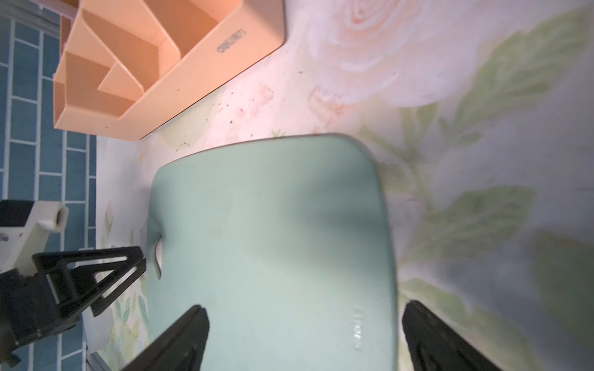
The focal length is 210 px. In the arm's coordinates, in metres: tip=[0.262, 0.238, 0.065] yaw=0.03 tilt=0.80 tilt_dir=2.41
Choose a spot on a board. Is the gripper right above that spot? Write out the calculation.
Board: at (273, 208)
Spot straight below the gripper: (347, 276)
Gap right in the picture ≈ -0.065 m
Gap up in the picture ≈ 0.040 m
Picture right, in the arm's axes = (cos(yaw), sin(yaw)) = (cos(0.03), sin(0.03)) = (1.000, 0.030)
Picture up, in the arm's axes = (-sin(yaw), cos(yaw)) = (-0.030, 1.000)
Move = gap right · picture right + gap up · picture up = -0.065 · (1.000, 0.030) + 0.040 · (-0.030, 1.000) = (-0.066, 0.038) m
Target = tip + move = (0.262, 0.238) + (-0.066, 0.038) = (0.196, 0.276) m
Distance to move = √((-0.066)² + 0.038²) = 0.076 m
Lined up (within 0.02 m)? 0.076 ≥ 0.02, so no
